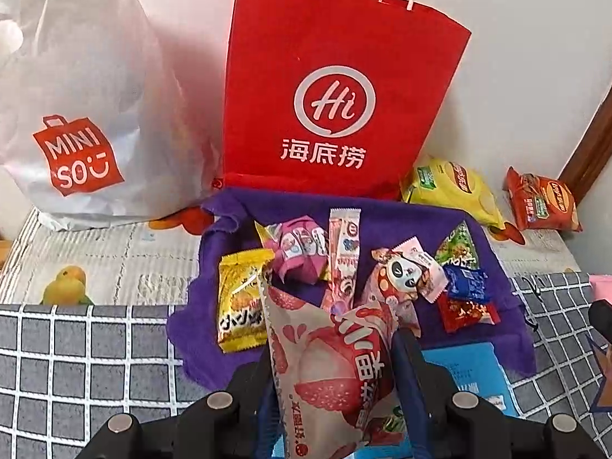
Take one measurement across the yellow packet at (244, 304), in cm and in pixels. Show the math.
True span ~ 8.2 cm
Endpoints: (244, 349), (246, 251)
Apparent span = sqrt((246 - 244)**2 + (349 - 251)**2) = 98 px
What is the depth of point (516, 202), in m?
0.554
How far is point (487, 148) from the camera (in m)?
0.557
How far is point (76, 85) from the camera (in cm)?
19.2
